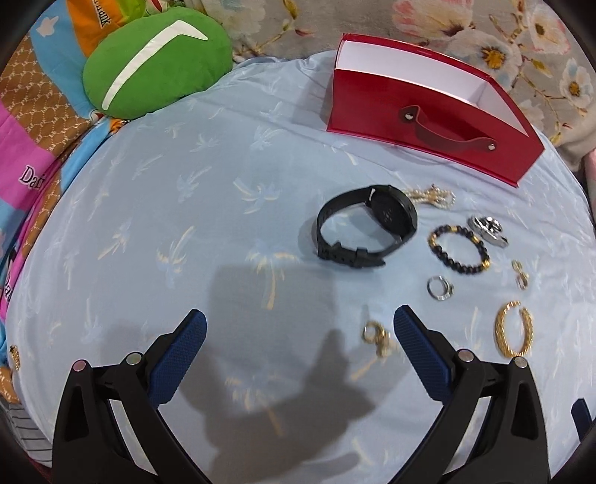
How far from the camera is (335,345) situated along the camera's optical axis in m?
0.143

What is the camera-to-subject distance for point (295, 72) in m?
0.345

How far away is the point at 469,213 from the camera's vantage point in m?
0.202

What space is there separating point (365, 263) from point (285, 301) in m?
0.064

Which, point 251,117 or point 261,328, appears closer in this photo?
point 261,328

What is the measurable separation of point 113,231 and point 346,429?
0.285 m

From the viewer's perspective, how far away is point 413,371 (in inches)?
5.07

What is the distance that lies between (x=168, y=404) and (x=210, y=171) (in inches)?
9.03

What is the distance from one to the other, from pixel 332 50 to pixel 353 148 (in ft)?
1.118

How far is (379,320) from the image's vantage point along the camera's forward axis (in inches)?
5.92

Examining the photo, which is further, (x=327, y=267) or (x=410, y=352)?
(x=327, y=267)

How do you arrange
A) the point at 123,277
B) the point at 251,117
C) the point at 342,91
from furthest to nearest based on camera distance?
the point at 251,117 > the point at 342,91 > the point at 123,277

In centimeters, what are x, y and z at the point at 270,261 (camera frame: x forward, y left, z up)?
(17.6, 2.1, -1.6)

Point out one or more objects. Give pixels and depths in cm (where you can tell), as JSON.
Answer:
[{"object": "black bead bracelet", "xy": [460, 245]}, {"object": "silver ring", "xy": [440, 288]}, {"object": "open red box", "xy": [428, 123], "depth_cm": 21.8}, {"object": "gold chain bangle", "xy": [513, 328]}, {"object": "green round cushion", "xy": [152, 60]}, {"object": "black watch", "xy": [367, 232], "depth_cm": 18.9}]

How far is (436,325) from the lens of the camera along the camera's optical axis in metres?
0.145

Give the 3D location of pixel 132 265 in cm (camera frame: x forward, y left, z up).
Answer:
(17.4, 15.6, -2.2)

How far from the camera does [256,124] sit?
10.98 inches

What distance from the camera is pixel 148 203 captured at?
8.38 inches
